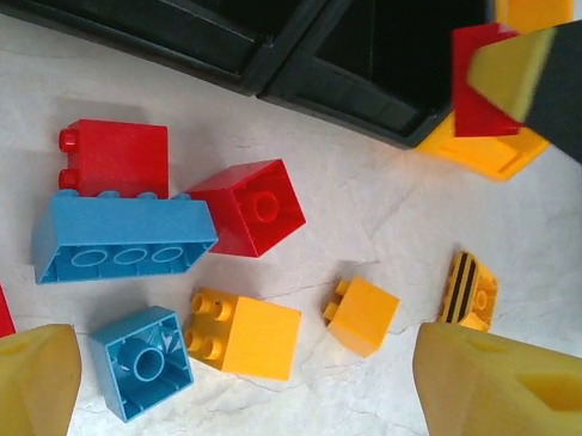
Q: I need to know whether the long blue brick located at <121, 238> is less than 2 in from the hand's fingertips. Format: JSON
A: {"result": false}
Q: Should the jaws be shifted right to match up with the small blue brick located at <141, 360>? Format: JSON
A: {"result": false}
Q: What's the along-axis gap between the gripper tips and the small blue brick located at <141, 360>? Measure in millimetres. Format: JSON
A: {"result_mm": 67}
